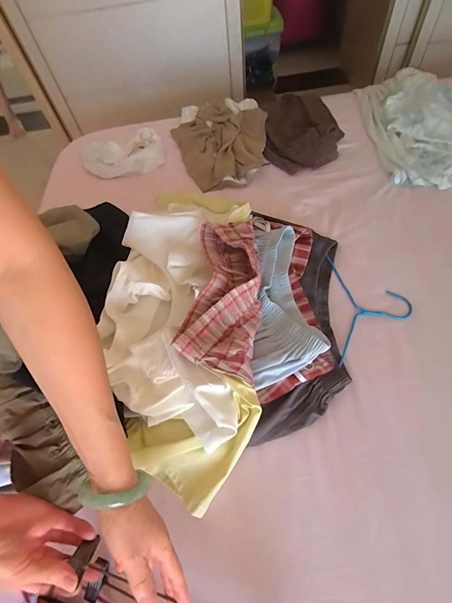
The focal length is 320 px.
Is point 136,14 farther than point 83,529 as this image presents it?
Yes

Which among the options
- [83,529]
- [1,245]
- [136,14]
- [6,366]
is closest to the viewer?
[1,245]

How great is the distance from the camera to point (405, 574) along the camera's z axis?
1.279 feet

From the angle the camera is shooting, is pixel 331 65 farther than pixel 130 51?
Yes

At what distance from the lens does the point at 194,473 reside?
45.3cm

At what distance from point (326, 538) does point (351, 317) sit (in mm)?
341

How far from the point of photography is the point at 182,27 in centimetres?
114.1

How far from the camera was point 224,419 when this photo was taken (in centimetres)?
43.4

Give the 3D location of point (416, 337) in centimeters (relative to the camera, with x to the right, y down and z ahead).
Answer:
(33.4, 6.3, 55.3)

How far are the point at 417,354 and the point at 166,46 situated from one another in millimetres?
1370

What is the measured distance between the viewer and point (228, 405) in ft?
1.473

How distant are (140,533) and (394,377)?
436mm

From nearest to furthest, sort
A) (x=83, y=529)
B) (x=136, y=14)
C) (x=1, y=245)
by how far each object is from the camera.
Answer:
1. (x=1, y=245)
2. (x=83, y=529)
3. (x=136, y=14)

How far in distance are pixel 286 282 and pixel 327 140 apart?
443 millimetres

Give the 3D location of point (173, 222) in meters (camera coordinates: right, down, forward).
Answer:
(-0.102, -0.154, 0.612)

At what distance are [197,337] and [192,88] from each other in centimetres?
125.2

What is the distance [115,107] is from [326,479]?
152.9 centimetres

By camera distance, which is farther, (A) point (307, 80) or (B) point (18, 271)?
(A) point (307, 80)

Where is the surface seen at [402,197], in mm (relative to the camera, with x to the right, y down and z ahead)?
(419, -247, 749)

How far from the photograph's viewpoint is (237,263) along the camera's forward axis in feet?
1.875

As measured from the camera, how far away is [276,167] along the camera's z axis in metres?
0.810

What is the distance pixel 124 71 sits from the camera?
49.48 inches

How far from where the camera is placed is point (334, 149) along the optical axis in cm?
80.3
